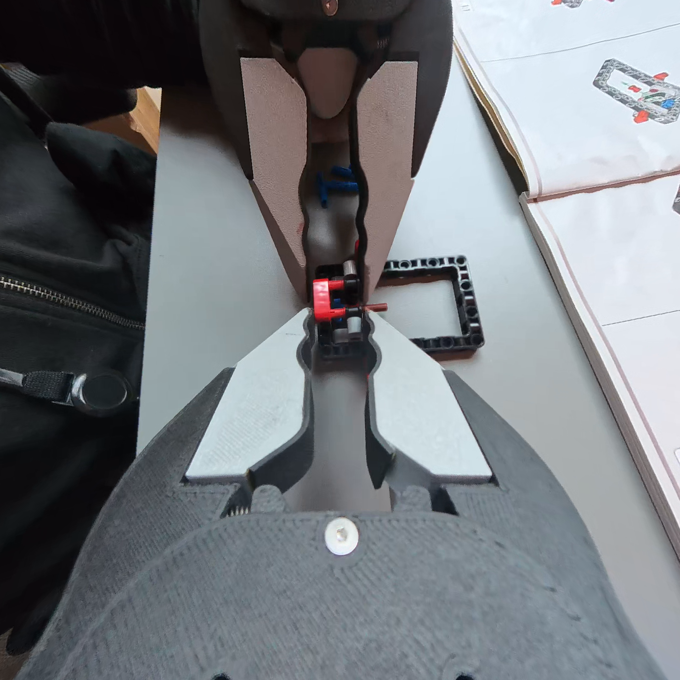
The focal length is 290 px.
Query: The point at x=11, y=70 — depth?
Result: Approx. 261 mm.
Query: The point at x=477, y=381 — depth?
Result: Approx. 152 mm.
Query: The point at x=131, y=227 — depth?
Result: Approx. 230 mm.
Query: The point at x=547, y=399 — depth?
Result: Approx. 147 mm.
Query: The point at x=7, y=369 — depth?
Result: Approx. 146 mm.
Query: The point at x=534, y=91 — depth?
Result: Approx. 199 mm.
